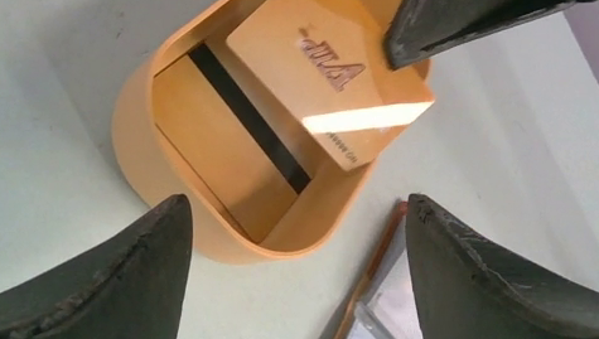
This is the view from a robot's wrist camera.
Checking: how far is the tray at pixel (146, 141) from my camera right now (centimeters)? 20
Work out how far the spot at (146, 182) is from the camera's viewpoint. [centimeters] 21
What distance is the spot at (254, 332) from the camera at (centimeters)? 24
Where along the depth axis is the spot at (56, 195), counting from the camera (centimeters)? 20
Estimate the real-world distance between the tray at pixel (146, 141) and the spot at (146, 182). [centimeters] 2
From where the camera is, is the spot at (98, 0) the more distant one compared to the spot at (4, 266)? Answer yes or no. Yes
